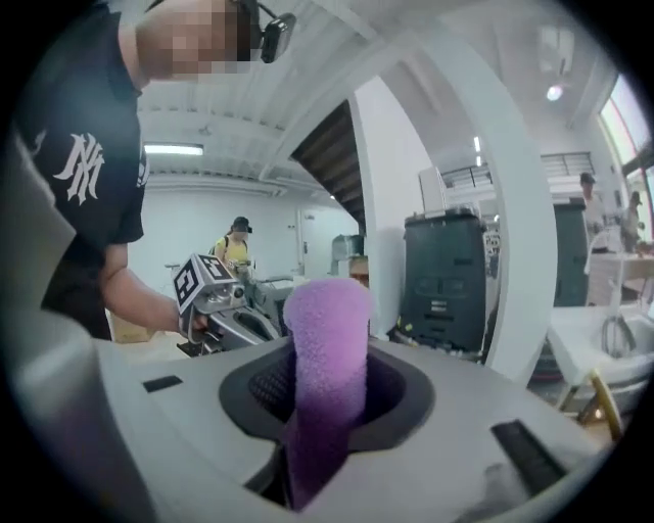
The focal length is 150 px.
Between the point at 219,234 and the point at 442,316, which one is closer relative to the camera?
the point at 442,316

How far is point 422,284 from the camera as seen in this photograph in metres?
0.910

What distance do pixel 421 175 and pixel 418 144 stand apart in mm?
918

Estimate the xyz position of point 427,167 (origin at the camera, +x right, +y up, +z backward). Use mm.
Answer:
(1794, 1677, -2246)

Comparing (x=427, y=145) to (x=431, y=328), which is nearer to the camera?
(x=431, y=328)

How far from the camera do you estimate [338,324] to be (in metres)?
0.079

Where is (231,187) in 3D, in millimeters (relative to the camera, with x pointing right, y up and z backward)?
(-1926, 1486, -2688)

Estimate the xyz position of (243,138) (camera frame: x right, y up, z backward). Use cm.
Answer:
(-119.2, 175.8, -173.1)

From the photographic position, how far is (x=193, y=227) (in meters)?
2.434

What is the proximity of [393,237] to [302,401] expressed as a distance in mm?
1290

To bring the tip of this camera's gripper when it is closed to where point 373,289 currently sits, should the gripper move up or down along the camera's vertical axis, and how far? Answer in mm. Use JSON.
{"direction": "down", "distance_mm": 160}

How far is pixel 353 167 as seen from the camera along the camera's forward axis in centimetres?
206.9

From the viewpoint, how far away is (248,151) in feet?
6.657

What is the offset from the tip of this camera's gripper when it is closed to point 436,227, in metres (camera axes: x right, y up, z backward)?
(0.658, 0.253, -0.696)

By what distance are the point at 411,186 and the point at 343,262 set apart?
3.884 feet

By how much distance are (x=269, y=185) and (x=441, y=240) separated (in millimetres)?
3148

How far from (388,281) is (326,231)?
10.480 ft

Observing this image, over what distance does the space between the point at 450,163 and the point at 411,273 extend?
5630mm

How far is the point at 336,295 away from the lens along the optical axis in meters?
0.082

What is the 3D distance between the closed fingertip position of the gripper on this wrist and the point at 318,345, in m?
0.031

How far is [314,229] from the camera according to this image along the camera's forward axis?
3950mm

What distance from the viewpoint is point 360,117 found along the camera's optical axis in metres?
1.022

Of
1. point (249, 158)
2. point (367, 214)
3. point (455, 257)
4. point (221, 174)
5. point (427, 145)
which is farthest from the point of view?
point (427, 145)

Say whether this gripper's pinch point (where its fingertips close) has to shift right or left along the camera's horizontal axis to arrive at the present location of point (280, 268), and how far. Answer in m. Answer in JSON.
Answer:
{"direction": "left", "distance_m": 1.039}

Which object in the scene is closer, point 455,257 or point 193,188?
point 455,257

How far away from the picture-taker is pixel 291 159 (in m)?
2.149

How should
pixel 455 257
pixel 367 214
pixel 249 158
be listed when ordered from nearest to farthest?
pixel 455 257 < pixel 367 214 < pixel 249 158
